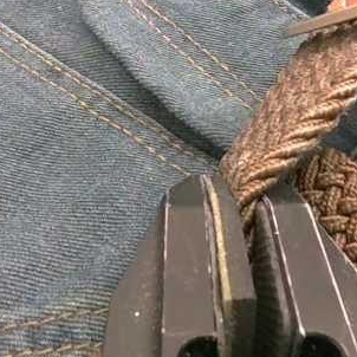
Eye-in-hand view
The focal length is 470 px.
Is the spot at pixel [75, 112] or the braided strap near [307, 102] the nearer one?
the braided strap near [307, 102]
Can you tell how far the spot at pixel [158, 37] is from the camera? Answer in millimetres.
142 mm
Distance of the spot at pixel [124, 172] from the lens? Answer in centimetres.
11.6 cm
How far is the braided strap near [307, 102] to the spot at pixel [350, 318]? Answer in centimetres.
3.9 cm
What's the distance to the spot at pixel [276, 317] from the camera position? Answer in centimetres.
6.3 cm
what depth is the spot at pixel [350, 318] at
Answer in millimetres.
59 mm
